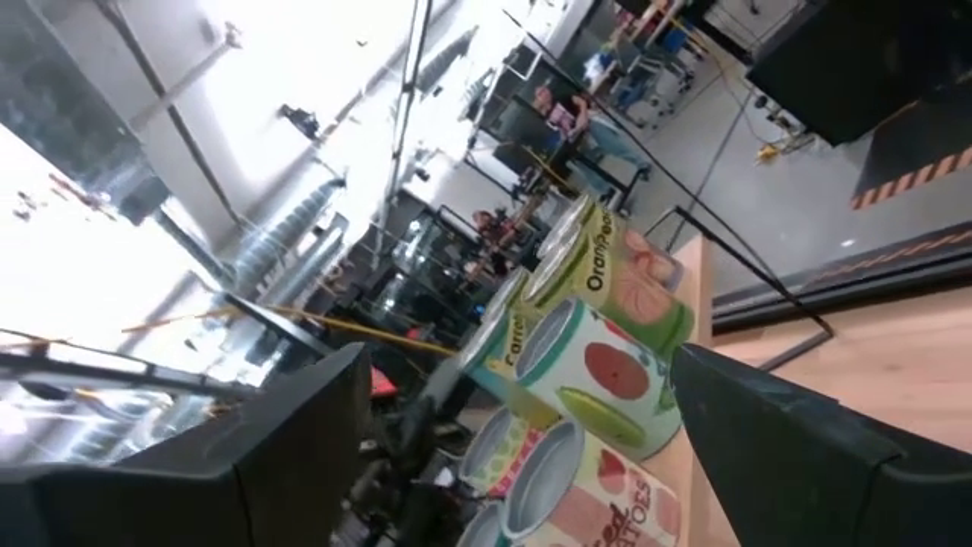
Compute the up-down displacement of the can at (x=585, y=500) from the gripper's pointing axis in the end effector's frame. Answer in a sentence.
Measured in the wrist cam image, the can at (x=585, y=500)'s vertical distance from the end effector's aim line is 4.3 inches down.
Can you tell how far the can at (x=585, y=500) is from the camera? Answer in a sentence.
Seen from the camera, the can at (x=585, y=500) lies at a depth of 8.3 inches.
Which way is the can at (x=585, y=500) from the gripper, left or right? Answer in a sentence.
To bring the tool in line with the can at (x=585, y=500), nudge it right.
